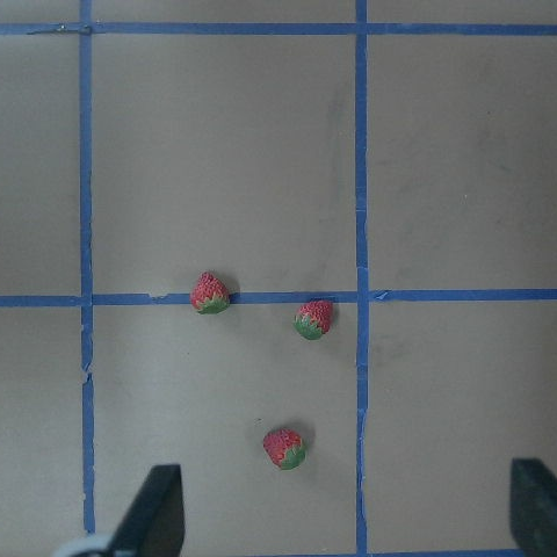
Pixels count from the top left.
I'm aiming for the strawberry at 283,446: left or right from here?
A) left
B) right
A

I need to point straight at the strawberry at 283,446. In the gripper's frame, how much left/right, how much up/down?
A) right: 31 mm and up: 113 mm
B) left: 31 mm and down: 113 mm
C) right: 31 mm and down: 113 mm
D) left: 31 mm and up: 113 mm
B

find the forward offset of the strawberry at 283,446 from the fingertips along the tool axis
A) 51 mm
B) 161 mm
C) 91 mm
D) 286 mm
D

